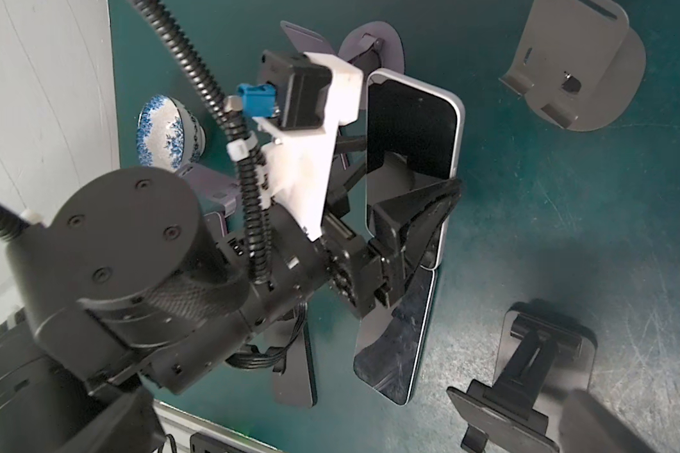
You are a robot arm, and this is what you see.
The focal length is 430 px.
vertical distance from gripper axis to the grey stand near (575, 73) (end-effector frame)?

0.014 m up

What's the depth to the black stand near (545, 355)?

0.315 m

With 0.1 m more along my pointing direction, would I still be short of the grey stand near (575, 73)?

Yes

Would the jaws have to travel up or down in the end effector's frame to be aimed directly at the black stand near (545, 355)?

Down

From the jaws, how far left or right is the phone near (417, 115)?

0.043 m to the right

